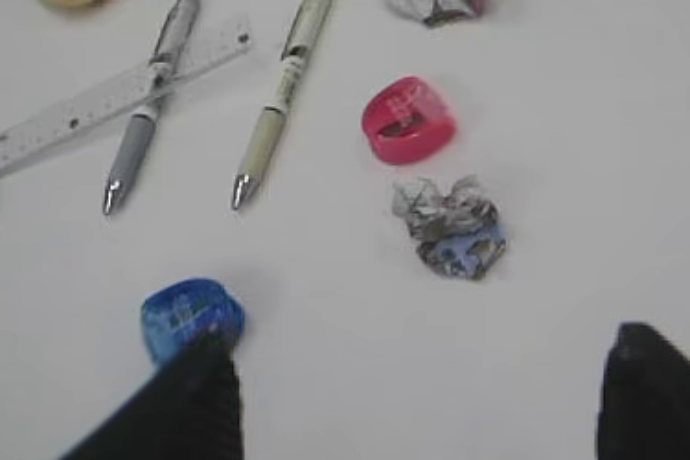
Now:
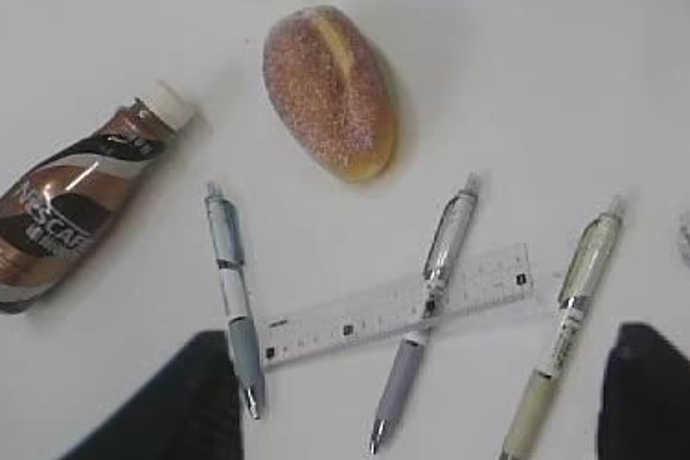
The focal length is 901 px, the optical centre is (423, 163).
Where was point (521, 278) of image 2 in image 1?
[243, 38]
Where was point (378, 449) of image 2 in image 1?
[112, 211]
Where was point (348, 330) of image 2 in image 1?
[74, 123]
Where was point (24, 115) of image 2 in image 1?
out of view
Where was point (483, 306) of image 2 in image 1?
[209, 66]
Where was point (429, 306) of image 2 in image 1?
[157, 81]
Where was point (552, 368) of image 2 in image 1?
[280, 104]
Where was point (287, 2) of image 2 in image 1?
out of view
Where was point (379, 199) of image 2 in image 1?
[102, 24]
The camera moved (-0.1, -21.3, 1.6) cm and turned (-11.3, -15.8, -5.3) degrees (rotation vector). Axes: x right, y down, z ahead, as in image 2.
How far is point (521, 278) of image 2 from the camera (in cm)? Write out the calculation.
Same point in image 1: (243, 38)
Lens distortion: small
Without the rotation = (243, 38) rotated by (11.3, 15.8, 5.3) degrees = (513, -153)
Parallax in y = -153 - 278 = -431 px
Pixels from centre = -153 - 163 = -316 px
Depth = (focal length · move down - pixels from centre · move ahead) / parallax = (901 · (-21.3) - (-316) · 1.6) / (-431) = (-19191.3 - (-505.6)) / (-431) = -18685.7 / (-431) = 43.4 cm
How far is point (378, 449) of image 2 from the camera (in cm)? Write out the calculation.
Same point in image 1: (112, 211)
Lens distortion: small
Without the rotation = (112, 211) rotated by (11.3, 15.8, 5.3) degrees = (376, 17)
Parallax in y = 17 - 449 = -432 px
Pixels from centre = 17 - 163 = -146 px
Depth = (focal length · move down - pixels from centre · move ahead) / parallax = (901 · (-21.3) - (-146) · 1.6) / (-432) = (-19191.3 - (-233.6)) / (-432) = -18957.7 / (-432) = 43.9 cm
